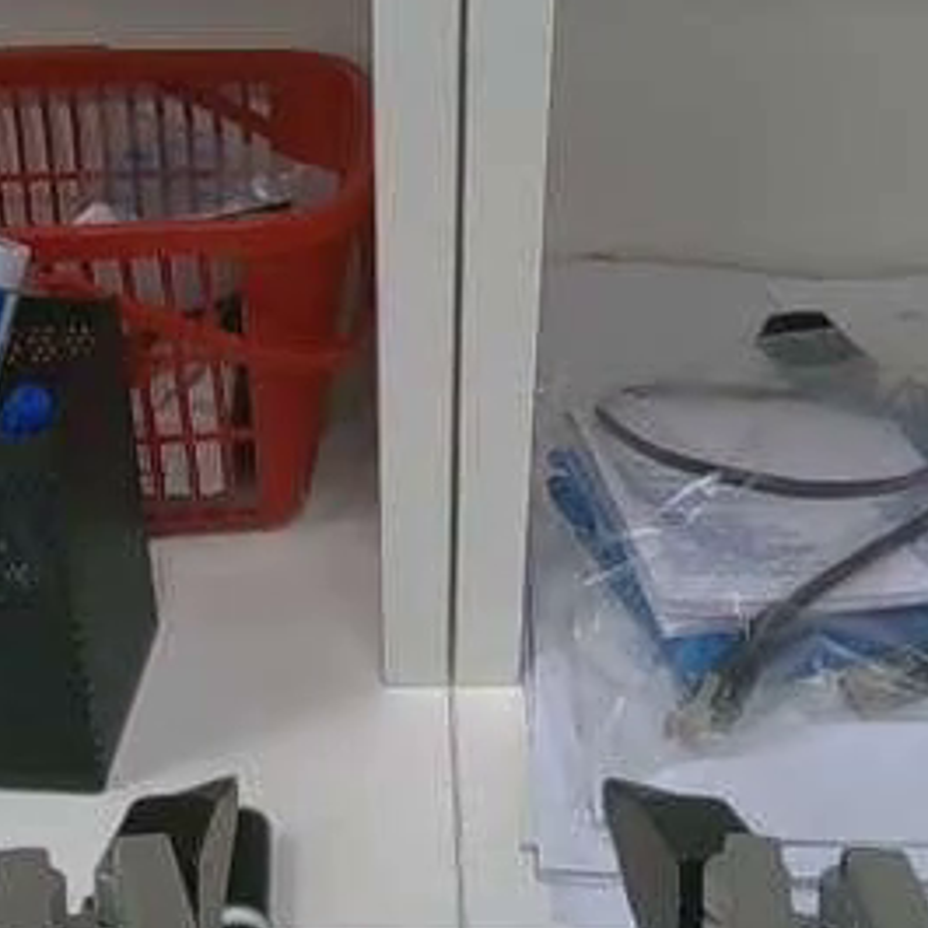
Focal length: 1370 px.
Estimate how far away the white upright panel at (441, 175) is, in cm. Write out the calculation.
Physical size ≈ 3.8 cm
Edge pixels: (376, 175), (548, 175)
Apparent size = 548 − 376 = 172 px
Depth = focal length × physical size ÷ apparent size = 1370 × 3.8 ÷ 172 = 30.3 cm
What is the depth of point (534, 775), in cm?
35.3
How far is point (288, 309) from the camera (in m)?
0.396
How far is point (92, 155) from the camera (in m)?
0.530
